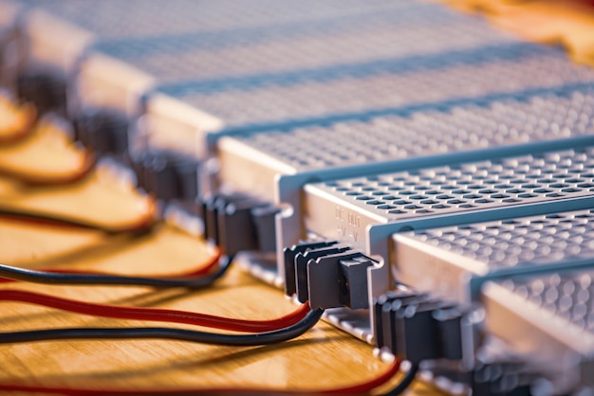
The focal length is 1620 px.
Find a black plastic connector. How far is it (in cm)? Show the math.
Location: (418, 326)
Edge pixels: (375, 314), (462, 339)
Size in the image = sqrt((462 - 375)**2 + (339 - 314)**2) = 91 px
Real size ~ 2.1 cm
Depth = focal length * real size / size in the image = 1620 * 2.1 / 91 = 37.4 cm
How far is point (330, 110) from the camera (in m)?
0.519
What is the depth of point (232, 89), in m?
0.558
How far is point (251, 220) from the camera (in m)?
0.459
